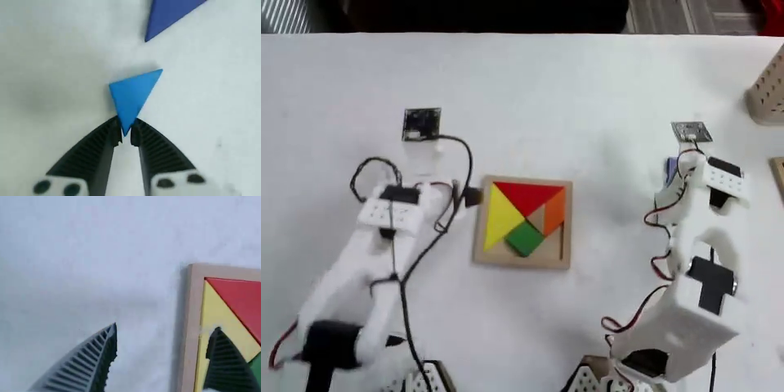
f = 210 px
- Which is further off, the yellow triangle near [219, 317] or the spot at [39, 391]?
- the yellow triangle near [219, 317]
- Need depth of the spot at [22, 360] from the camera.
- 14.2 centimetres
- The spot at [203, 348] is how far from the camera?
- 14.8 centimetres
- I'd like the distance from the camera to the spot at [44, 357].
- 14.3 centimetres
